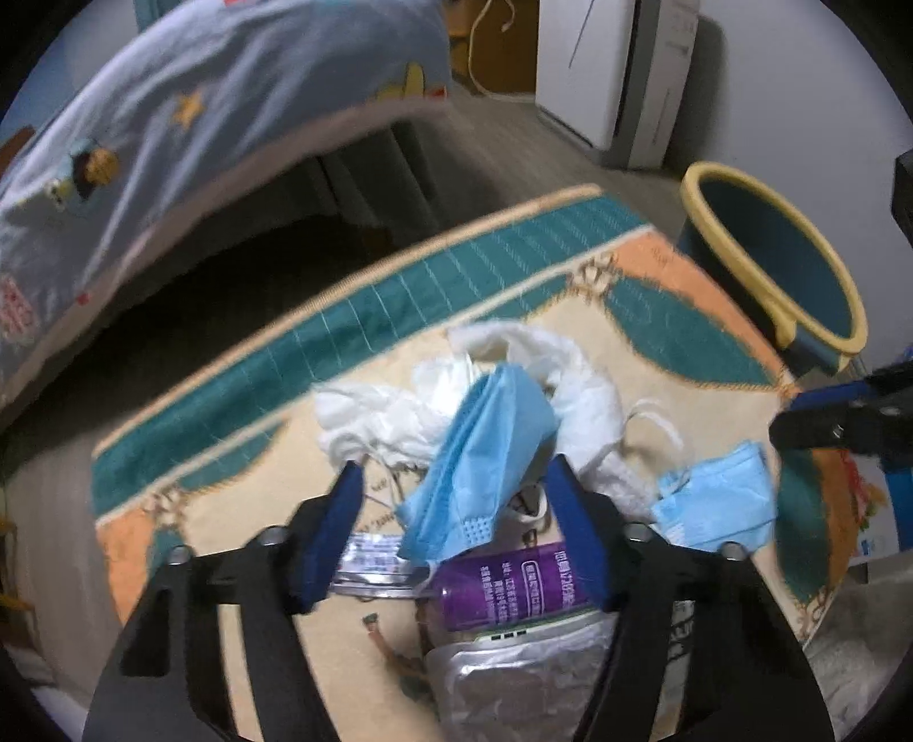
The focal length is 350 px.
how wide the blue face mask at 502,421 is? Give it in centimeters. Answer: 3.3 centimeters
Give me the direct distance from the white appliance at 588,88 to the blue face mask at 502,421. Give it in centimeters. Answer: 90.0 centimeters
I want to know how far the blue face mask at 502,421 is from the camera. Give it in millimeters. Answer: 131 millimeters
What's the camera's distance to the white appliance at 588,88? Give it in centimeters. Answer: 59.0 centimeters
